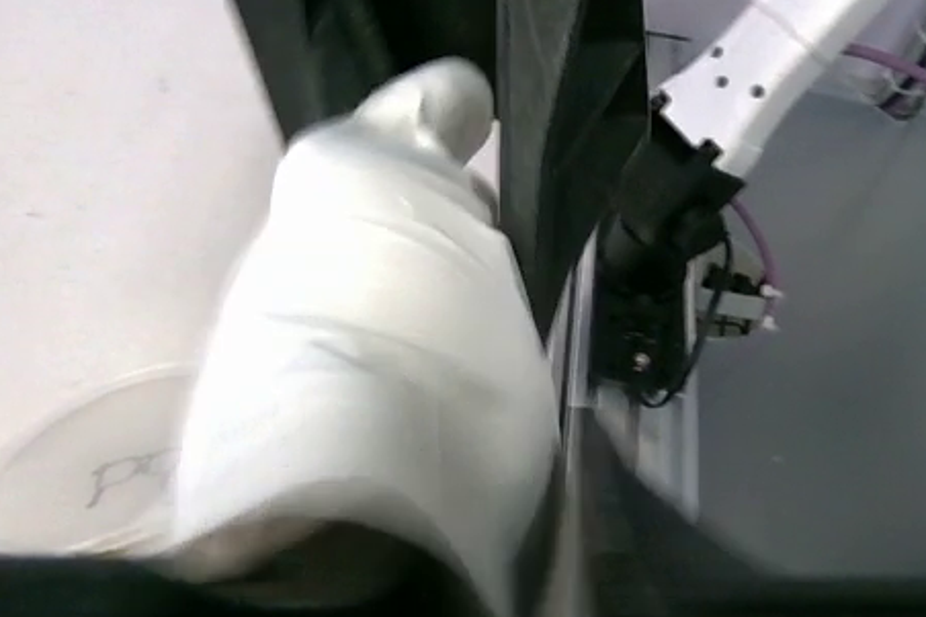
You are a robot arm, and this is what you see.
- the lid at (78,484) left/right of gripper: left
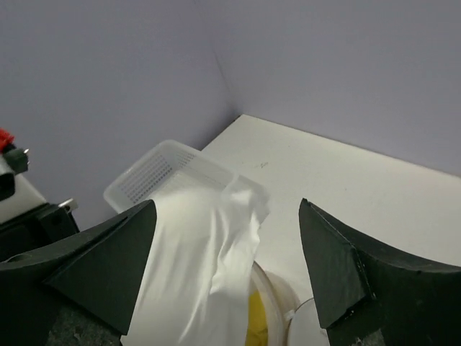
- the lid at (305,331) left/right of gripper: right
